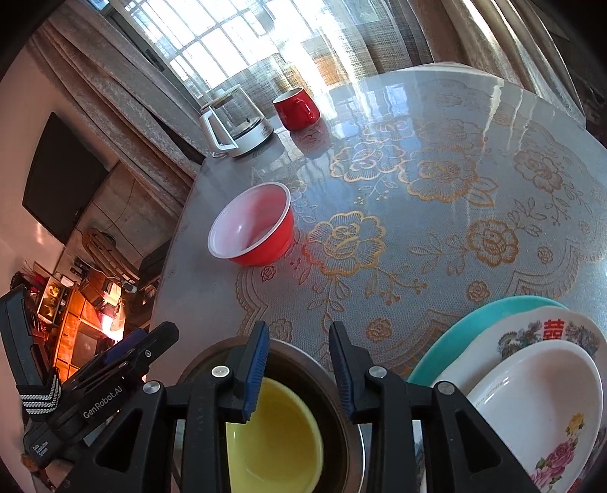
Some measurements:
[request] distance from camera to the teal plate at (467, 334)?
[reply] 13.4 cm
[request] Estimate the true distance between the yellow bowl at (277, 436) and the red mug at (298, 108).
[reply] 53.8 cm
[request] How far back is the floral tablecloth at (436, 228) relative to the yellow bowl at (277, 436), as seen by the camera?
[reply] 5.0 cm
